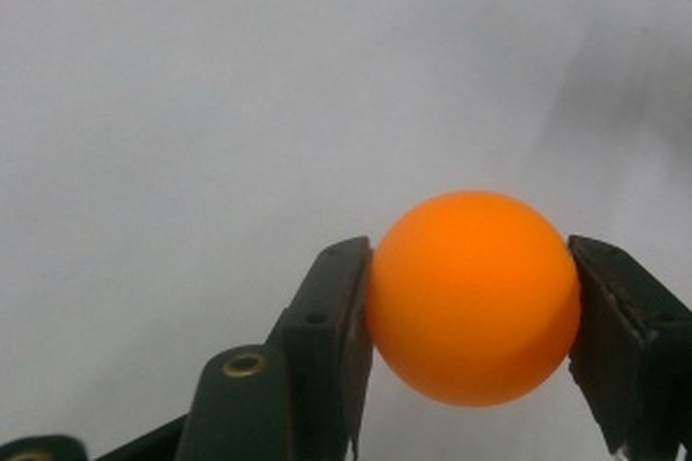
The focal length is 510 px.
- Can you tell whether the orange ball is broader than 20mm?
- yep
